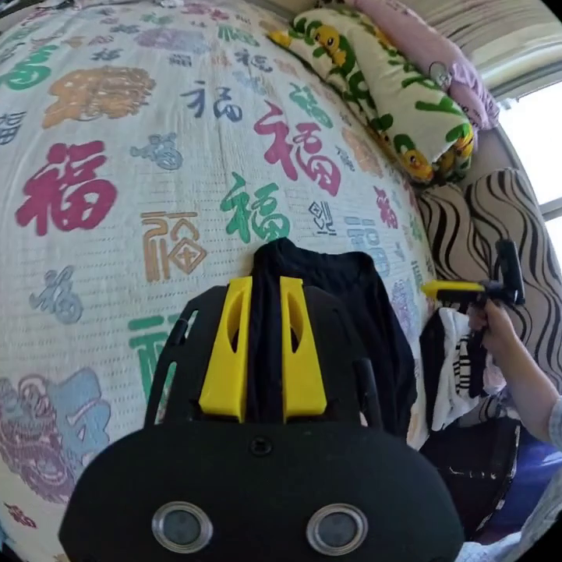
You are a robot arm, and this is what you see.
Pixel <255, 184> or pixel <117, 215>: which one is nearer the camera? pixel <117, 215>
Pixel <290, 203> or pixel <253, 242>: which one is nearer the camera? pixel <253, 242>
How far into the scene is pixel <386, 355>, counting from the camera? 392 mm
distance from camera to pixel <309, 212>? 368 mm
Quick check: how far is pixel <309, 212> from pixel <117, 215>? 293 mm
What is the distance between the camera and pixel <209, 86>? 307 mm
